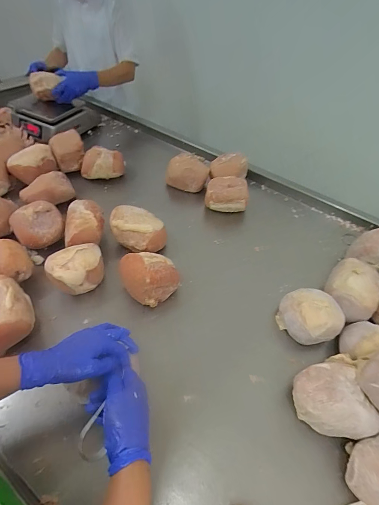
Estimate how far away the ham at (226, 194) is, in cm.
86.7
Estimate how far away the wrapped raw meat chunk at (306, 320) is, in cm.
61.8
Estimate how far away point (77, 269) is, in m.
0.602
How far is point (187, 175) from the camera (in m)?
0.874
